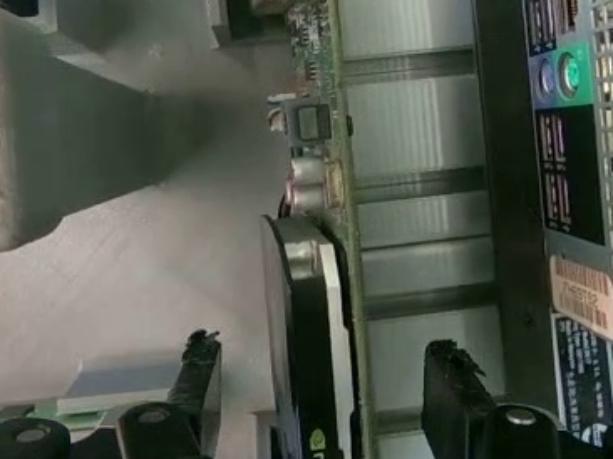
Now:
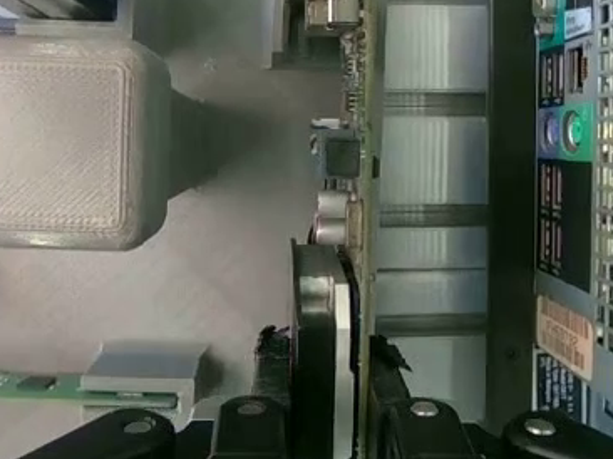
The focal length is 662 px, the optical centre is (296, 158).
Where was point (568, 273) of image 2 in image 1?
[580, 228]
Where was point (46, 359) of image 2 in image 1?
[30, 385]
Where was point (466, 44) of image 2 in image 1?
out of view
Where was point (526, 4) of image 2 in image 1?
out of view
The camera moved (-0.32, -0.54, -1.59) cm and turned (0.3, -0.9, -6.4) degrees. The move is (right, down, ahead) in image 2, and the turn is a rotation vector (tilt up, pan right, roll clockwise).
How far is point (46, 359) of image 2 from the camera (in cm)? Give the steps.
Match in image 1: (30, 385)
Lens distortion: small
Without the rotation = (30, 385) rotated by (-0.3, 0.9, 6.4) degrees = (18, 357)
Disparity in x = 18 - 46 = -28 px
Pixels from centre = 18 - 296 = -278 px
Depth = (focal length · move right - pixels from centre · move ahead) / disparity = (662 · (-0.32) - (-278) · (-1.59)) / (-28) = (-211.84 - 442.02) / (-28) = -653.86 / (-28) = 23.4 cm
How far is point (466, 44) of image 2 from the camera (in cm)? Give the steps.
Match in image 1: out of view, so can't triangulate
Estimated depth ≈ 23.7 cm
